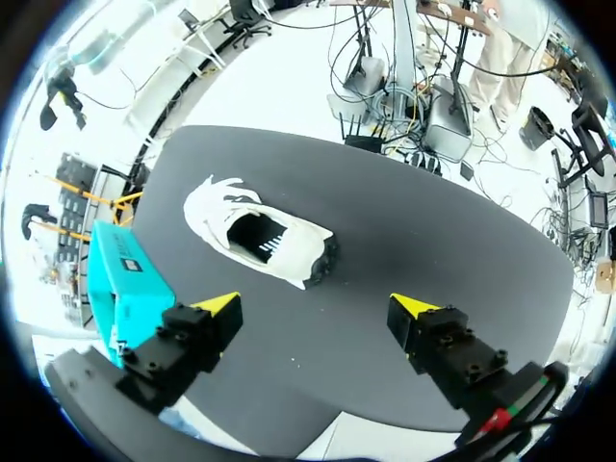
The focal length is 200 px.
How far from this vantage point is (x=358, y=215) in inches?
11.37

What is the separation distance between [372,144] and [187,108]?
2.458 metres

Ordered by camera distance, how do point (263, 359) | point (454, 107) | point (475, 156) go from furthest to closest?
1. point (475, 156)
2. point (454, 107)
3. point (263, 359)

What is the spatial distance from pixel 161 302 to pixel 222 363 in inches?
7.25

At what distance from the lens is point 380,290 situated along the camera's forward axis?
0.258m

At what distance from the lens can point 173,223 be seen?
41.0 centimetres

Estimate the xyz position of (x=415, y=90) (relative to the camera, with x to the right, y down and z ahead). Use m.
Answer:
(0.519, -0.685, 0.757)

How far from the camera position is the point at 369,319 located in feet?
0.829

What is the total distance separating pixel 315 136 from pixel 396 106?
55.4 centimetres

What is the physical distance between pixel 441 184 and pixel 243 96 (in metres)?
1.996

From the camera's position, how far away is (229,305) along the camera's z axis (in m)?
0.086

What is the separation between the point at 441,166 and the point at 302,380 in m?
1.047

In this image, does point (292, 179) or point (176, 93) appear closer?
point (292, 179)

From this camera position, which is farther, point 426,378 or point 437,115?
point 437,115

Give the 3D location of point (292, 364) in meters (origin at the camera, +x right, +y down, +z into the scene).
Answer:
(-0.032, 0.218, 0.266)

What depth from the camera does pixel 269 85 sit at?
5.017 feet

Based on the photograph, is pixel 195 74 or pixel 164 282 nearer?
pixel 164 282

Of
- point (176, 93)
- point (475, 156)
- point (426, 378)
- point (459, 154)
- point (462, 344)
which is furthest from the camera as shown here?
point (176, 93)

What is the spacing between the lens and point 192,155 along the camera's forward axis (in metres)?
0.444

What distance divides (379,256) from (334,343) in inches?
5.57

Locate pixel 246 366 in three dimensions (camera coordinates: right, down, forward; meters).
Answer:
(-0.117, 0.250, 0.285)

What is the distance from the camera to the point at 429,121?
73.4 cm

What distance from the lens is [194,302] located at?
13.55 inches
